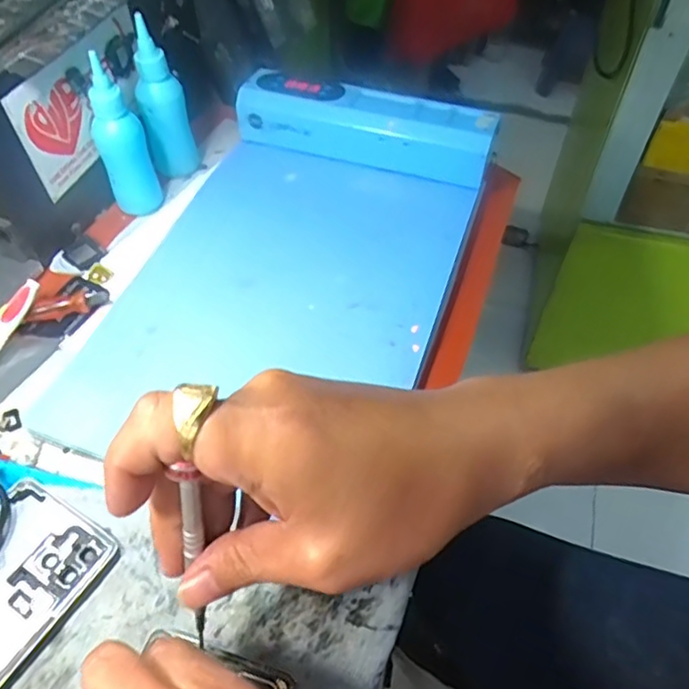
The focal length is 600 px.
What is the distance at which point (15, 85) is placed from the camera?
14.18 inches

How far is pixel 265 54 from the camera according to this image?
2.470 feet

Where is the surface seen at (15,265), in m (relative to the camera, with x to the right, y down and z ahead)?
(-0.232, -0.056, 0.427)

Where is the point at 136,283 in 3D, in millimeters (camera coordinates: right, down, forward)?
(-146, -43, 426)

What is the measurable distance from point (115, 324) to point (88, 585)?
0.556 feet

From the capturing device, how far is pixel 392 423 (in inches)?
8.43

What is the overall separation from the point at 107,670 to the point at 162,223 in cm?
32.4

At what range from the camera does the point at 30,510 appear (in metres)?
0.32

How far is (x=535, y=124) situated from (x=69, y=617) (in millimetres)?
2210

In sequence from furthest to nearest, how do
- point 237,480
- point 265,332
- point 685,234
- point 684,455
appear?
point 685,234, point 265,332, point 684,455, point 237,480

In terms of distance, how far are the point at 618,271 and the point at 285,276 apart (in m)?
0.82

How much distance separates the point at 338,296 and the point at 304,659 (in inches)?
8.77

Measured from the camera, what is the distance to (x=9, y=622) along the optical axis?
0.29 meters

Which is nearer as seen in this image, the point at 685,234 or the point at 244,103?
the point at 244,103

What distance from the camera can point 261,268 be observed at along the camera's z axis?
1.415 ft

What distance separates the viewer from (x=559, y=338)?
1.23 metres

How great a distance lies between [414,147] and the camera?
0.48 m

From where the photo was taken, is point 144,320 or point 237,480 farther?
point 144,320

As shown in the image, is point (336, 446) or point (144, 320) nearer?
point (336, 446)

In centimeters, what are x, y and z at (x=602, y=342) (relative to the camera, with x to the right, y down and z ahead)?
(51.6, -0.4, 121.1)

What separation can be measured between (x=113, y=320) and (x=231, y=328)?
0.257ft

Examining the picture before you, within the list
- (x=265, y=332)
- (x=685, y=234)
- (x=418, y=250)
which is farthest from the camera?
(x=685, y=234)

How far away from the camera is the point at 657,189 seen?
0.92 m
